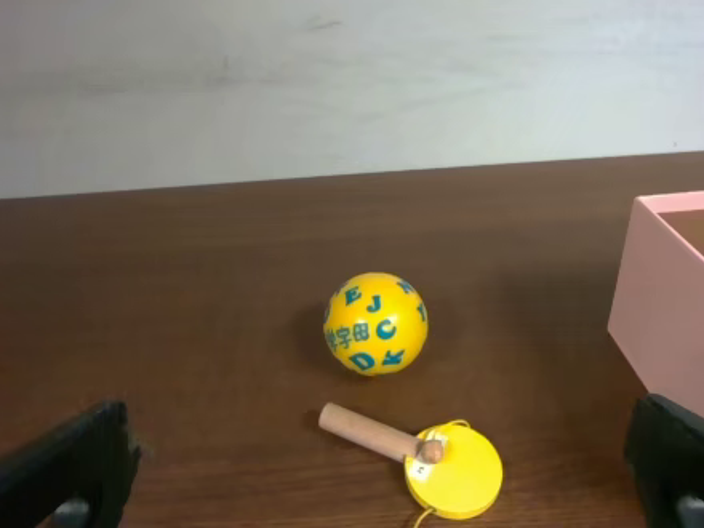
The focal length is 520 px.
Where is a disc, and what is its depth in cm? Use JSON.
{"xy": [453, 485], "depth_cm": 25.6}
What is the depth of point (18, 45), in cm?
53.0
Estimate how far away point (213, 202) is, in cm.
57.8
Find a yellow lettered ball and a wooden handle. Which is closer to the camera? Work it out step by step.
Yellow lettered ball: pixel (375, 319), depth ~ 32.0 cm
Wooden handle: pixel (396, 445), depth ~ 27.5 cm
Depths: 27.5 < 32.0
Answer: wooden handle
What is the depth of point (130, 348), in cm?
37.4
